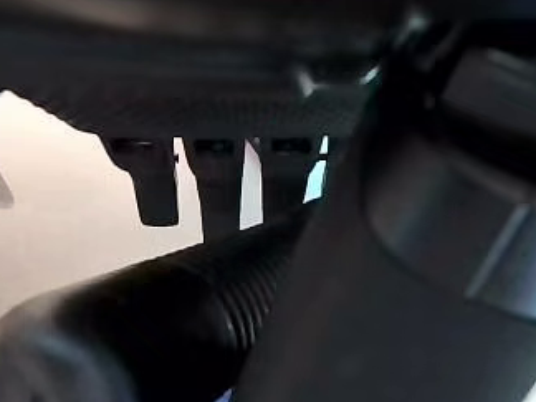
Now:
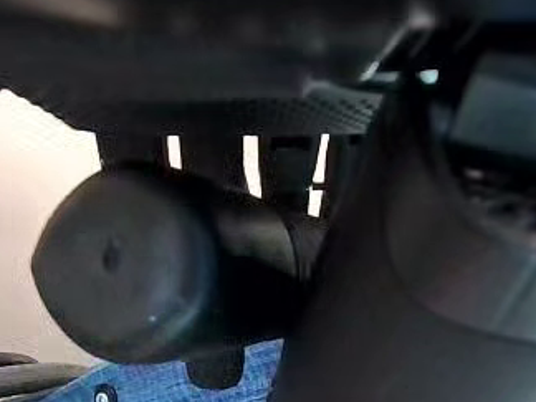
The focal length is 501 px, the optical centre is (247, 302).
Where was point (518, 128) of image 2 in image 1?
on the gripper
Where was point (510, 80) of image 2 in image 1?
on the gripper
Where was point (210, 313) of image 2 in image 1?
on the gripper
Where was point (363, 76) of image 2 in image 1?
on the gripper
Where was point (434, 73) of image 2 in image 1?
on the gripper
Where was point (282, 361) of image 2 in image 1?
on the gripper
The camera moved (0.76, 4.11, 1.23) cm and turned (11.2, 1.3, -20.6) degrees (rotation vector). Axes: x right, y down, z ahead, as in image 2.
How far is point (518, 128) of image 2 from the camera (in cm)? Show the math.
In image 1: it moves with the camera, so can't triangulate
Depth by eye ≈ 5.4 cm
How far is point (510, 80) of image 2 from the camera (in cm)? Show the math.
In image 1: it moves with the camera, so can't triangulate
Depth by eye ≈ 5.2 cm
